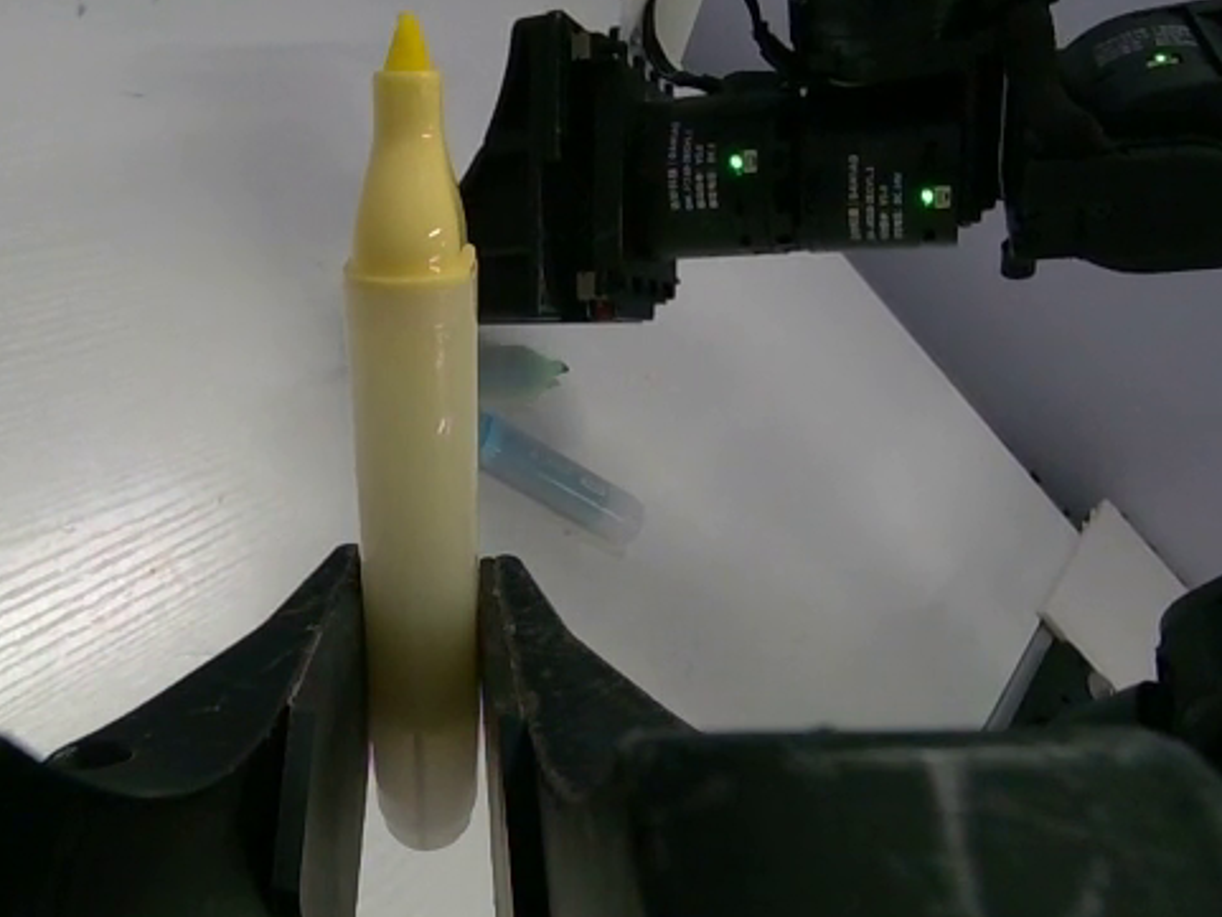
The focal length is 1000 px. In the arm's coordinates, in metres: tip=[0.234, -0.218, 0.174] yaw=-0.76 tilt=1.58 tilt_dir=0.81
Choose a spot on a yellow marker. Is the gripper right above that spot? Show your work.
Yellow marker: pixel (412, 270)
Spot straight below the gripper: (141, 875)
Offset right in the image ≈ -0.028 m (as if seen from straight overhead; perspective puts the point's pixel right of the landing spot)
Offset up in the image ≈ -0.001 m
Image right, in the arm's axes = (cos(yaw), sin(yaw)) = (cos(-0.76), sin(-0.76)) = (0.725, -0.689)
Image up, in the arm's axes = (-sin(yaw), cos(yaw)) = (0.689, 0.725)
Move = offset right × image right + offset up × image up = -0.028 × (0.725, -0.689) + (-0.001) × (0.689, 0.725) = (-0.021, 0.019) m
New position = tip + move = (0.234, -0.218) + (-0.021, 0.019) = (0.213, -0.199) m
Distance to move = √((-0.021)² + 0.019²) = 0.028 m
Lined up (within 0.02 m)? 0.028 ≥ 0.02, so no
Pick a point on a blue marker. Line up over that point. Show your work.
Blue marker: pixel (537, 471)
Spot straight below the gripper: (141, 875)
Offset right in the image ≈ 0.124 m
Offset up in the image ≈ 0.174 m
Image right, in the arm's axes = (cos(yaw), sin(yaw)) = (cos(-0.76), sin(-0.76)) = (0.725, -0.689)
Image up, in the arm's axes = (-sin(yaw), cos(yaw)) = (0.689, 0.725)
Move = offset right × image right + offset up × image up = 0.124 × (0.725, -0.689) + 0.174 × (0.689, 0.725) = (0.210, 0.041) m
New position = tip + move = (0.234, -0.218) + (0.210, 0.041) = (0.444, -0.177) m
Distance to move = √(0.210² + 0.041²) = 0.214 m
Lined up to begin with (within 0.02 m)? 0.214 ≥ 0.02, so no
